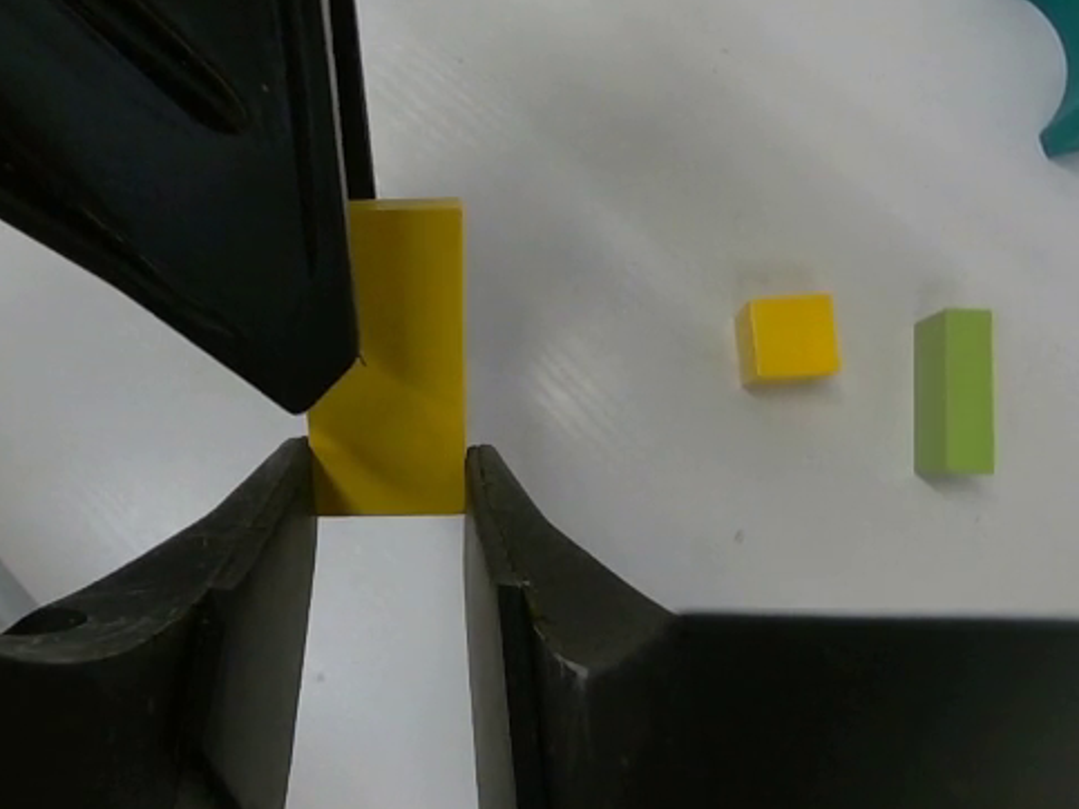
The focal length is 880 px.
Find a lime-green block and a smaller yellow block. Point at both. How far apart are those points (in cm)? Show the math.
Lime-green block: pixel (952, 340), depth ≈ 26.4 cm
Smaller yellow block: pixel (789, 345), depth ≈ 27.2 cm
Gap in the image plane ≈ 4.7 cm
Depth gap = 27.2 − 26.4 = 0.8 cm
Distance = √(gap in the image plane² + depth gap²) = √(4.7² + 0.8²) = 4.8 cm
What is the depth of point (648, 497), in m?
0.295
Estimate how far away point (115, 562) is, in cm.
32.4
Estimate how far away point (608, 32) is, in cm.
32.1
